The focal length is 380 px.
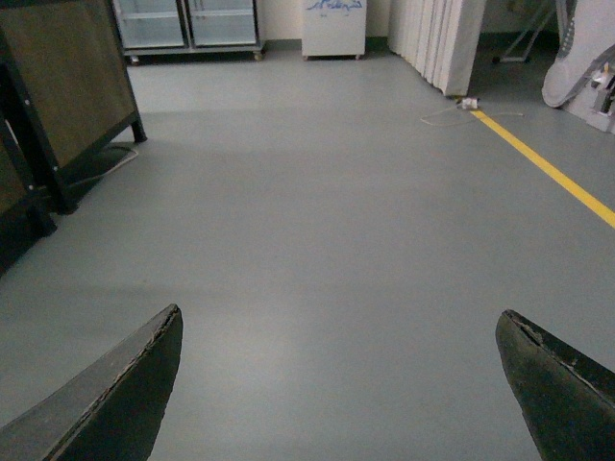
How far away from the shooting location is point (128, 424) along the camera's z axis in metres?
0.074

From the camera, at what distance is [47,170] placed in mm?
1176

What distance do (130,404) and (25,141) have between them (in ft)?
4.448

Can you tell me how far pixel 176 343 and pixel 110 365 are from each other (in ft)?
0.064

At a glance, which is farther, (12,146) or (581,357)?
(12,146)

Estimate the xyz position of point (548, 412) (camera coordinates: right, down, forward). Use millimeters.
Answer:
(51, 38, 81)

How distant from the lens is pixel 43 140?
115.7 cm

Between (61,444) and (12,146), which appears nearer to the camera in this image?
(61,444)

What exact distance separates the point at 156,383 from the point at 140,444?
0.012 m

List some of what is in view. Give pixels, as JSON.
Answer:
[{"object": "dark-framed cabinet", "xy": [58, 86]}]

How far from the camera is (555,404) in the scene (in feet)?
0.257

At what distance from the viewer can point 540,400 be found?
0.271 feet

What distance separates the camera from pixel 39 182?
1191 mm

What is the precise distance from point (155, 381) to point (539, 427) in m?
0.085

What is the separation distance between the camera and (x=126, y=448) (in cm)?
7.4

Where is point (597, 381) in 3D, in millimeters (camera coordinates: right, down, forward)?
(54, 27, 71)

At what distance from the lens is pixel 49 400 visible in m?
0.064
